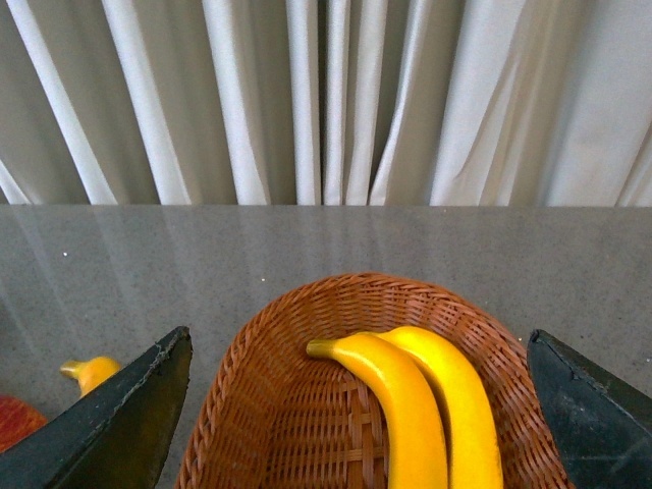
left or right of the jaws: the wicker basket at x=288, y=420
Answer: left
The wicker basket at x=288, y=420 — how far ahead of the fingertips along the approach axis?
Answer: 5.4in
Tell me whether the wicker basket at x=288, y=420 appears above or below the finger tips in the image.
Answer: below
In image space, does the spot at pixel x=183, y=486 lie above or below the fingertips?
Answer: below
